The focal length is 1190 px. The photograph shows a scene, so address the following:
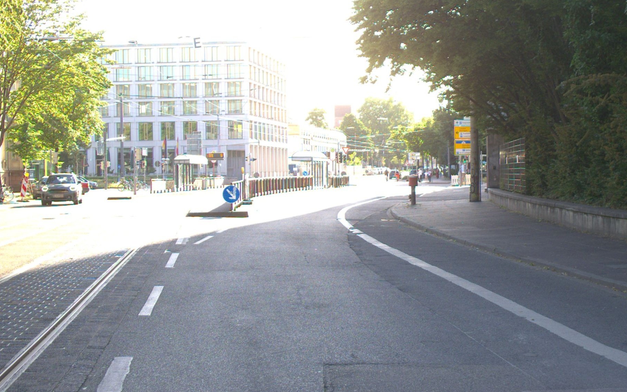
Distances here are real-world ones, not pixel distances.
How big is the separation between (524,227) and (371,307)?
16.3 m

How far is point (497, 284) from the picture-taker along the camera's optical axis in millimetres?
16111

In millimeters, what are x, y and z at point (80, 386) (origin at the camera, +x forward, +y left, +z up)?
(8655, 1694, -1380)

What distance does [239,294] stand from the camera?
48.7 feet

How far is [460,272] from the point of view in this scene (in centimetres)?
1800

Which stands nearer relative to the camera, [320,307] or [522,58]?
[320,307]

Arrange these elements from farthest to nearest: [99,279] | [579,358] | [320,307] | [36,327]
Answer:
[99,279] > [320,307] > [36,327] > [579,358]

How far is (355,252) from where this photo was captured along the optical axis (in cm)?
2271

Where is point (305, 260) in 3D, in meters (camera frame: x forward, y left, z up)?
(20.06, 0.14, -1.08)

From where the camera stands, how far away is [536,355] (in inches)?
399

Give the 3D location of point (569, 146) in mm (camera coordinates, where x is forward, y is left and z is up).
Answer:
(32856, -7102, 1353)

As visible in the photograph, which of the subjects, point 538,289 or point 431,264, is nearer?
point 538,289

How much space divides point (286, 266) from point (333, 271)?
997mm

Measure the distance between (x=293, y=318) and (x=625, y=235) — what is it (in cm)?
1329

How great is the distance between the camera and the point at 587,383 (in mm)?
8826

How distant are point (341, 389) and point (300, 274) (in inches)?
353

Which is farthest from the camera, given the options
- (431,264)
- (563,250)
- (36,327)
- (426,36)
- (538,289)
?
(426,36)

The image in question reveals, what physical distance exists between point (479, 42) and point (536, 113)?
6.86 metres

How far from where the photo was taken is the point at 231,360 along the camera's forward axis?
32.1 ft

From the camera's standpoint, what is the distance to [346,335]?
440 inches

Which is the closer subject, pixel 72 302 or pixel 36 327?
pixel 36 327

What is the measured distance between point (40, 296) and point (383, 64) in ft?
97.4

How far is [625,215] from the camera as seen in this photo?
23779 millimetres
